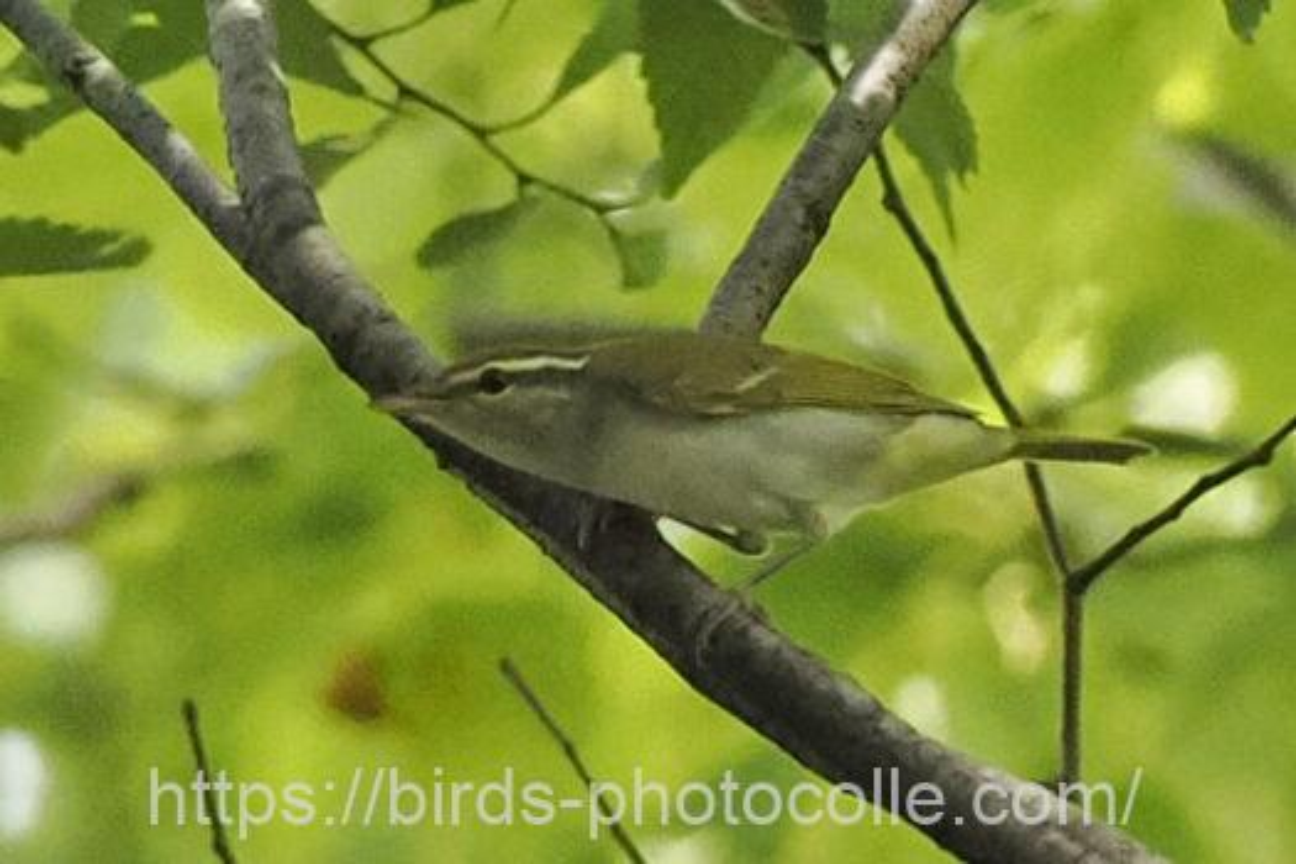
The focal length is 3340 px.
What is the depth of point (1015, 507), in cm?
63.2
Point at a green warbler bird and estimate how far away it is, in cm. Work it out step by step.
Position in the image: (724, 428)
Edges: (383, 398), (1146, 450)
Apparent size = √((1146 - 383)² + (450 - 398)²) = 765 px
True size ≈ 11.9 cm
Distance = focal length × true size / apparent size = 3340 × 11.9 / 765 = 52.0 cm
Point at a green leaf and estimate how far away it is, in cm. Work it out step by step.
Position in the image: (939, 129)
Edges: (934, 60), (951, 233)
Apparent size = √((951 - 934)² + (233 - 60)²) = 174 px
True size ≈ 2.8 cm
Distance = focal length × true size / apparent size = 3340 × 2.8 / 174 = 53.7 cm
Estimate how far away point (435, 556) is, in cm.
66.3
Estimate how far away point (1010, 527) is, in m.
0.630
